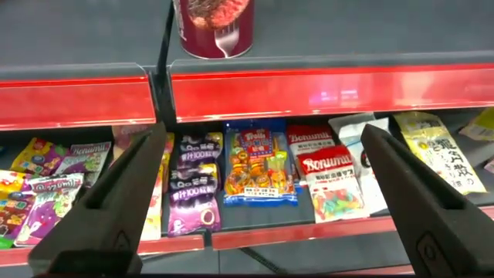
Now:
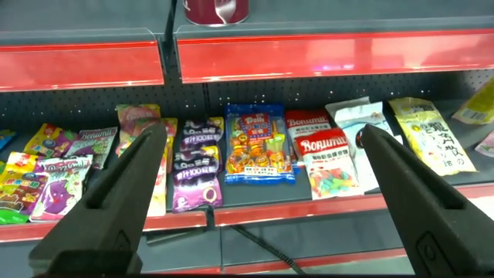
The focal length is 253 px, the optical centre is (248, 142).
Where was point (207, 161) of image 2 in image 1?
[205, 179]
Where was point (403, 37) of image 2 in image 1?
[428, 72]
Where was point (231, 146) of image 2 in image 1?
[230, 164]
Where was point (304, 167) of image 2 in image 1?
[307, 187]
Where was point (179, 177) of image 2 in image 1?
[175, 198]
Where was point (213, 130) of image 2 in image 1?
[211, 146]
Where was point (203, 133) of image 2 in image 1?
[201, 149]
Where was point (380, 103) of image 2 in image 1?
[385, 119]
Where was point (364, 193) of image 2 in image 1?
[370, 215]
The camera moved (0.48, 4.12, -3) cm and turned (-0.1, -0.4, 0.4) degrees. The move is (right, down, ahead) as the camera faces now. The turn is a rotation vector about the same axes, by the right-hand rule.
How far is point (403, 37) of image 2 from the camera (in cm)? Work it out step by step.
In image 1: (428, 72)
Lens distortion: small
With the camera's turn undone = (428, 72) rotated by (0.1, 0.4, -0.4) degrees = (430, 70)
Disparity in y = 70 - 37 = 33 px
Pixels from centre = 70 - 142 = -72 px
Depth = (focal length × move down - pixels from centre × move ahead) / disparity = (253 × 4.12 - (-72) × (-3)) / 33 = (1042.36 - 216) / 33 = 826.36 / 33 = 25.0 cm
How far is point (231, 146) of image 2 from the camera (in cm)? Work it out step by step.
In image 1: (230, 164)
Lens distortion: small
With the camera's turn undone = (230, 164) rotated by (0.1, 0.4, -0.4) degrees = (232, 164)
Disparity in y = 164 - 146 = 18 px
Pixels from centre = 164 - 142 = 22 px
Depth = (focal length × move down - pixels from centre × move ahead) / disparity = (253 × 4.12 - 22 × (-3)) / 18 = (1042.36 - (-66)) / 18 = 1108.36 / 18 = 61.6 cm
